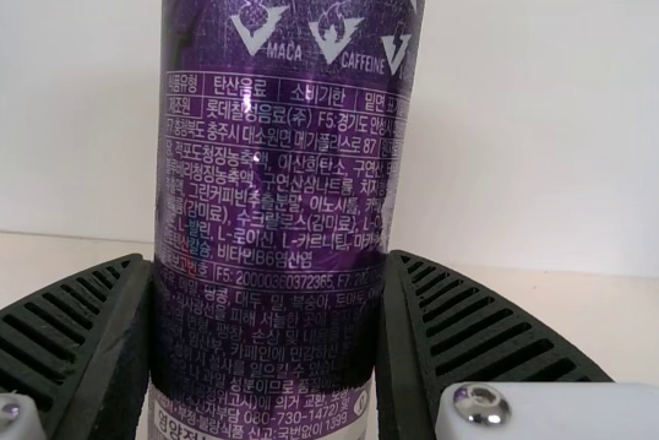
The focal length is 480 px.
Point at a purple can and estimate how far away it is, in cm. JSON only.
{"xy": [273, 182], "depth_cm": 8.8}
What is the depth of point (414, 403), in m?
0.076
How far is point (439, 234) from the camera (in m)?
0.255
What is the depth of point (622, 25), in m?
0.201
